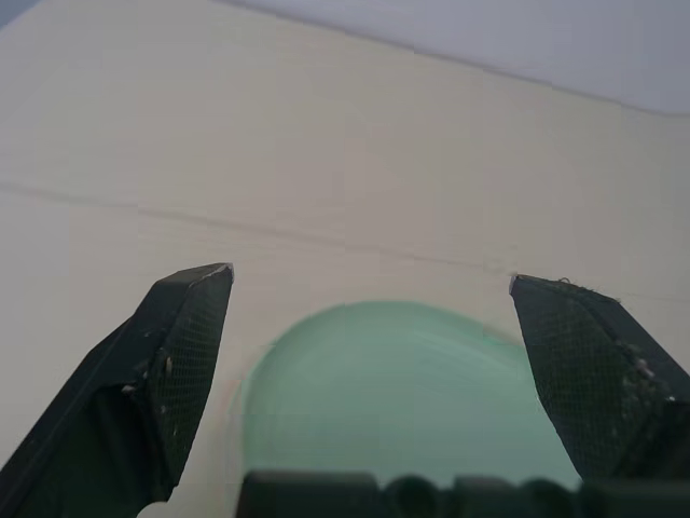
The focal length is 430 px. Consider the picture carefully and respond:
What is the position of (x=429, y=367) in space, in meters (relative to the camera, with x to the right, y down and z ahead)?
(0.047, 0.059, 0.236)

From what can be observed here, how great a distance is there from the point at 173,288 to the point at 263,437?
13.1cm

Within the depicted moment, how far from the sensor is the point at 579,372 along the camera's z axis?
76 mm

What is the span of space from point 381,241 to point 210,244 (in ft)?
0.379

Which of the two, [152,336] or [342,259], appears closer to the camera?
[152,336]

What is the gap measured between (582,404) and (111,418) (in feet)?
0.253

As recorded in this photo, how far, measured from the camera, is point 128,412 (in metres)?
0.061

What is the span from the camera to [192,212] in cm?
28.6

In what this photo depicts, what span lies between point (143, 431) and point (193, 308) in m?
0.022

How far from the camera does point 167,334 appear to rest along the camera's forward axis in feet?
0.218

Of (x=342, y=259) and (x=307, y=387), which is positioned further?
(x=342, y=259)

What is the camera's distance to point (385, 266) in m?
0.287

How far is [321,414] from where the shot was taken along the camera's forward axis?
19.9 cm

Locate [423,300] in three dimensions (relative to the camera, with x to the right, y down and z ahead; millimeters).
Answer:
(50, 25, 271)

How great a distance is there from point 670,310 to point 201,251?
13.30 inches

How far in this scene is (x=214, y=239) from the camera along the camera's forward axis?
10.74 inches

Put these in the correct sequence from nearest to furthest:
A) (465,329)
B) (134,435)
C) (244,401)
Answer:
1. (134,435)
2. (244,401)
3. (465,329)

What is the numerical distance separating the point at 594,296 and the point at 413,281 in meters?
0.203

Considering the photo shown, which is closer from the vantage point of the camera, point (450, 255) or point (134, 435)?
point (134, 435)

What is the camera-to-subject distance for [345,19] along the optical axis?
1.717 feet

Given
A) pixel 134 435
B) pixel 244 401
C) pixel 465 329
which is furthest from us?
pixel 465 329

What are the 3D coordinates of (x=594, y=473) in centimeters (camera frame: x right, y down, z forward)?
(4.3, 3.6, 7.2)

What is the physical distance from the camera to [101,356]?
6.4 cm
